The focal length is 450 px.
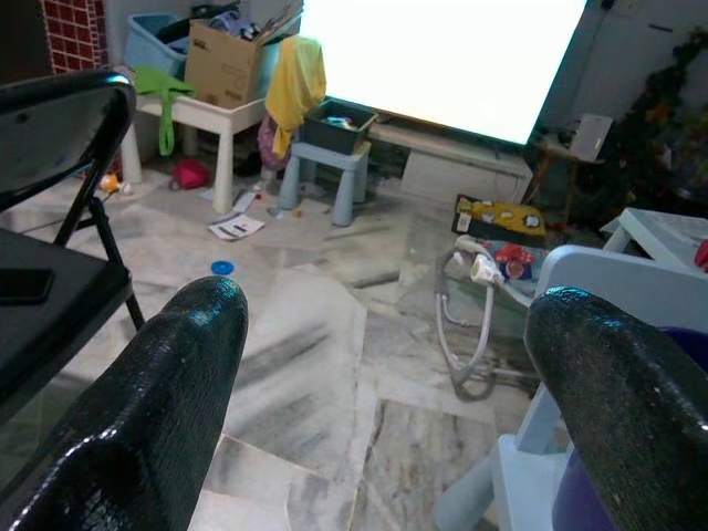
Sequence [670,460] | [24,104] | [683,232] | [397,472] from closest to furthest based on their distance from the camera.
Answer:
[670,460], [24,104], [397,472], [683,232]

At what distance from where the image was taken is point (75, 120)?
546 mm

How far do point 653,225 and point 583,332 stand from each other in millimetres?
1470

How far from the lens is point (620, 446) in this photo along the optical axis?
7.1 centimetres

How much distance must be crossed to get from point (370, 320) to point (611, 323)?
4.358 feet

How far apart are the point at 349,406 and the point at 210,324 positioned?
3.568 ft

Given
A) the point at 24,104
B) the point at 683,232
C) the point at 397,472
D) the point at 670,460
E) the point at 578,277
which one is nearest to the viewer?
the point at 670,460

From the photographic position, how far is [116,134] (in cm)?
67.3

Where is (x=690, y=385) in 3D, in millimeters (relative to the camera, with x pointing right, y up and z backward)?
(46, -17, -62)

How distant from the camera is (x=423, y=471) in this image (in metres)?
1.007

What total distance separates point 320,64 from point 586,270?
1.489 m

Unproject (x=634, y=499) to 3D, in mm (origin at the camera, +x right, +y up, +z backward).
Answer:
(42, -36, -67)

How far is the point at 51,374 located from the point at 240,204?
1230mm

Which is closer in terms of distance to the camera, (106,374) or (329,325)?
(106,374)

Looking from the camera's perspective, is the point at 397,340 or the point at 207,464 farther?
the point at 397,340

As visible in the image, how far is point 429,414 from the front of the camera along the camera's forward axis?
114.0cm

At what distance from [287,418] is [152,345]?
3.449ft

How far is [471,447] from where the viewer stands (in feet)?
3.542

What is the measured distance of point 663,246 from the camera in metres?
1.192

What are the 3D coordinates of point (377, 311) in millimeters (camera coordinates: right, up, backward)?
(68, -160, -1434)

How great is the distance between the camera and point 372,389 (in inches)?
46.01

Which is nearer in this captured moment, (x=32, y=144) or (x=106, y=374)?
(x=106, y=374)

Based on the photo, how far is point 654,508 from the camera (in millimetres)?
64
